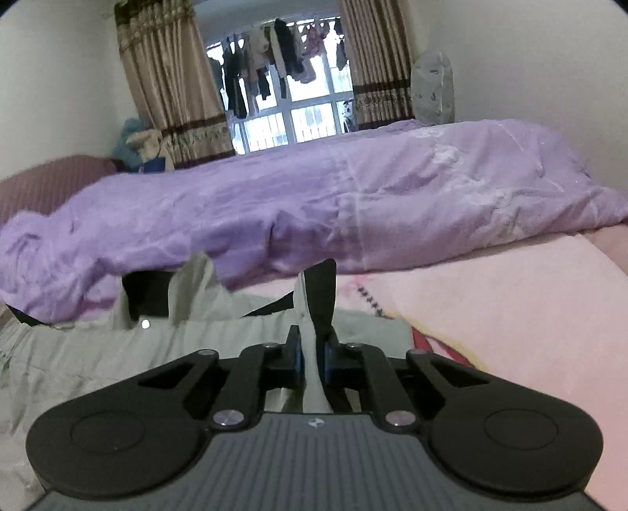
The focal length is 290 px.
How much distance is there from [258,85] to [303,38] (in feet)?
2.646

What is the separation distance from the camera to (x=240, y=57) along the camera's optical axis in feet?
7.913

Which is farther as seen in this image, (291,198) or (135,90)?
(135,90)

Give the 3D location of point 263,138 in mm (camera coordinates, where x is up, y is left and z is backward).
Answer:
(1630, 684, -3509)

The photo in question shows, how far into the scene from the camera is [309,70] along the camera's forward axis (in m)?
2.764

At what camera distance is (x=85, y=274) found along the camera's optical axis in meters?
0.428

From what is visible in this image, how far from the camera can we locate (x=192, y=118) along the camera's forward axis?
76.77 inches

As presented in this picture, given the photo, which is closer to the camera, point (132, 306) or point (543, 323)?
point (543, 323)

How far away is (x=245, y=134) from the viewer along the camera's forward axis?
3371 mm

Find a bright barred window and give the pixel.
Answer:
(298, 122)

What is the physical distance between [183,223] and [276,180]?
0.202 meters

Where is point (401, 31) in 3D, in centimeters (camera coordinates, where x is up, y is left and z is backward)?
(189.9, -69.2, -174.1)

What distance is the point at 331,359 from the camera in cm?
9.6

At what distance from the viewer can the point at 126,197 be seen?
1232mm

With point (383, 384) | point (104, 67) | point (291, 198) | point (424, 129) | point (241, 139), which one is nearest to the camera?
point (383, 384)

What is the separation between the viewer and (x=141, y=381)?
0.066 meters

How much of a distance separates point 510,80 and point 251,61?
95.32 inches

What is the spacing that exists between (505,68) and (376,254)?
5.138 feet
